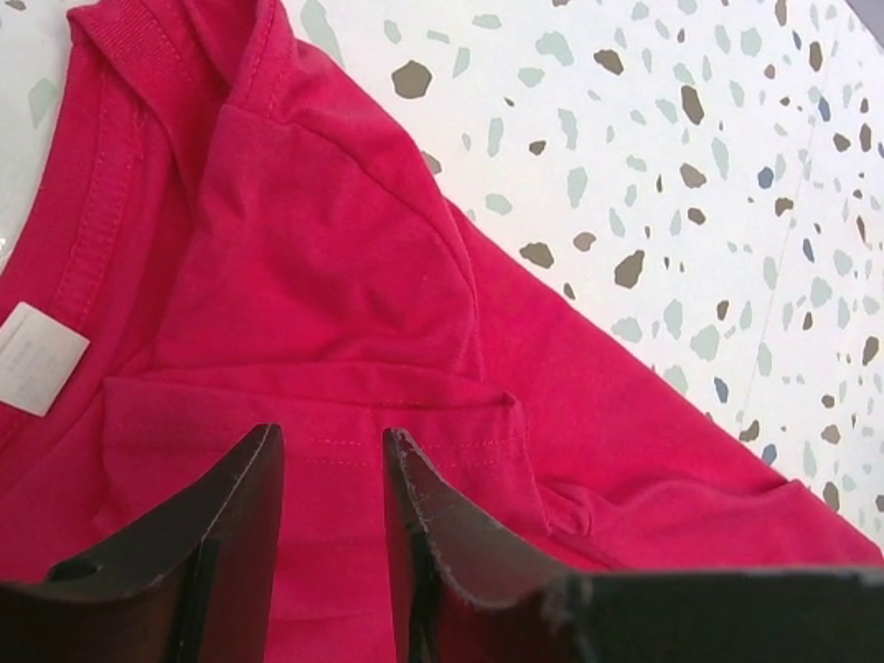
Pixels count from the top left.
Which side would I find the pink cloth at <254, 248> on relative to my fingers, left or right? left
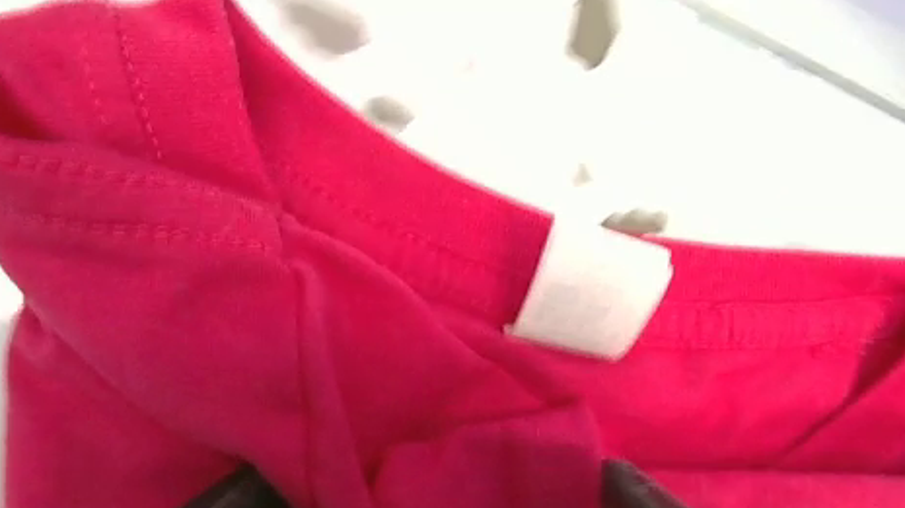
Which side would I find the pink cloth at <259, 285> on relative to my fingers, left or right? left
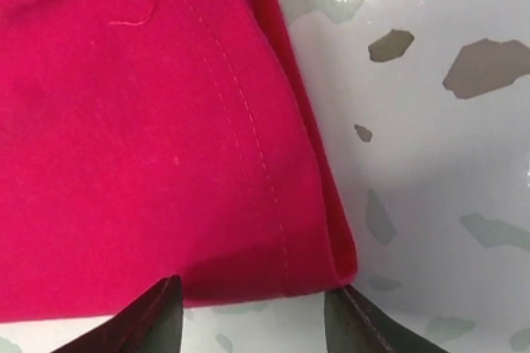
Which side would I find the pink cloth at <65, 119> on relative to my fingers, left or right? left
